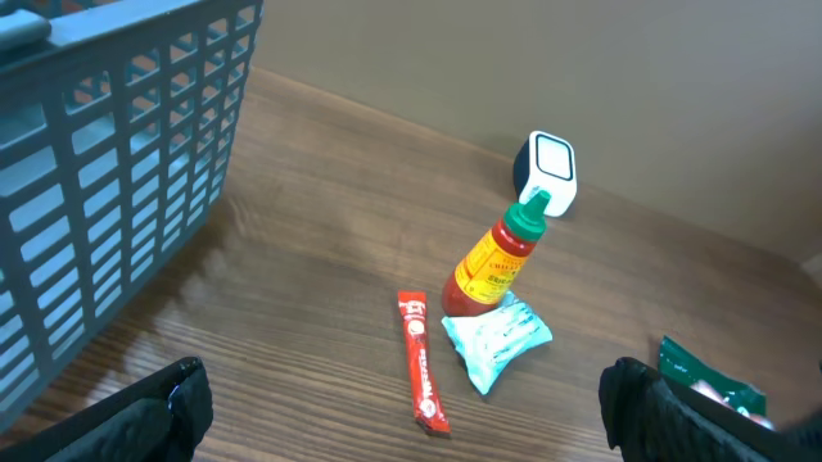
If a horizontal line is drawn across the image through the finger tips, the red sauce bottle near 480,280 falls above it.
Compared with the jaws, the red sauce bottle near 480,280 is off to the right.
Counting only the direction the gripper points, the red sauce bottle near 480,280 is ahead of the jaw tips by 30.1 cm.
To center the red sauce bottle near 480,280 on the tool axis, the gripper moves 7.3 cm to the right and 16.6 cm down.
